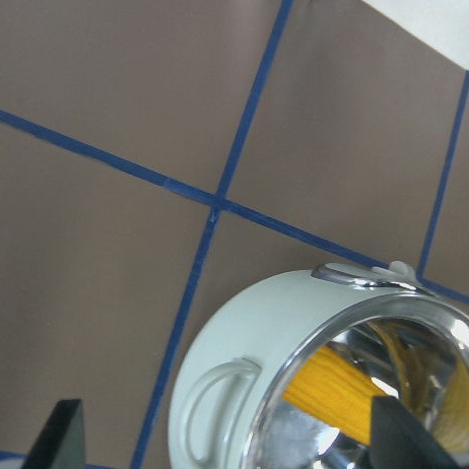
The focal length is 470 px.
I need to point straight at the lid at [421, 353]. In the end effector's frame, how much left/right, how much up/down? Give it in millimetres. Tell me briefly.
Move 179 mm to the right and 59 mm down.
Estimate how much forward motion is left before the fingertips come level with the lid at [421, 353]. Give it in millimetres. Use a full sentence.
In the gripper's forward direction, the gap from the tips to the lid at [421, 353] measures 216 mm.
